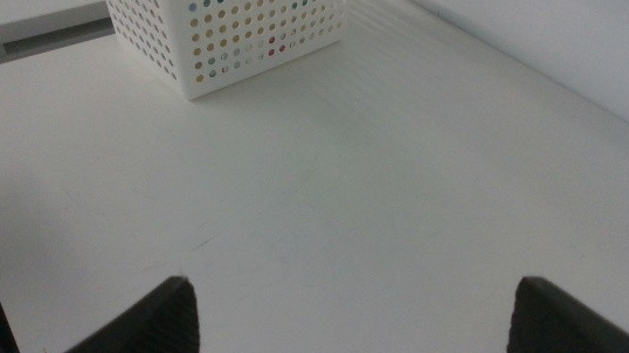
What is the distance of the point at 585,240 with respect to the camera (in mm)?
461

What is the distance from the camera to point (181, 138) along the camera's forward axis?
0.546 metres

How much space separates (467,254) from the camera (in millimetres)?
446

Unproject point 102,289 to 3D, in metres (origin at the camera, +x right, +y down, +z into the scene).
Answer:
(-0.162, 0.086, 0.412)

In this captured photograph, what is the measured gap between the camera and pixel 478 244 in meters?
0.454

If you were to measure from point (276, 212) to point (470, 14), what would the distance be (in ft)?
1.372

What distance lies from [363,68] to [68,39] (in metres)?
0.385

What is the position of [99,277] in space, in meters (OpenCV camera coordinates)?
(-0.167, 0.079, 0.420)

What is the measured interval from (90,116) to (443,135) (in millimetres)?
375

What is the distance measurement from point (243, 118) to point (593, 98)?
404mm

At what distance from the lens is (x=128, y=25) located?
594mm

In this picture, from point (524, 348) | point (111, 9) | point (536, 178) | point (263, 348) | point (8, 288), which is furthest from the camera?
point (111, 9)

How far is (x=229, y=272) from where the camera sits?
0.426 meters

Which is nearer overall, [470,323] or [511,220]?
[470,323]

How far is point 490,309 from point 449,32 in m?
0.448

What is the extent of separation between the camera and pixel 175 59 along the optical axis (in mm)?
535

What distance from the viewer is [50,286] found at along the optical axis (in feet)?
1.353

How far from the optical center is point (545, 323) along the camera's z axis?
10.0 cm

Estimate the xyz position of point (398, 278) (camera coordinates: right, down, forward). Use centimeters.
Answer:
(6.7, 8.2, 42.6)

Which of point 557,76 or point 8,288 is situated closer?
point 8,288

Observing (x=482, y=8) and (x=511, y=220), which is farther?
(x=482, y=8)

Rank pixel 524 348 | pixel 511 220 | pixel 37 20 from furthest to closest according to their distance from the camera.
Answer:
pixel 37 20, pixel 511 220, pixel 524 348

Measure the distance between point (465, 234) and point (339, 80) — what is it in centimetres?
26.2
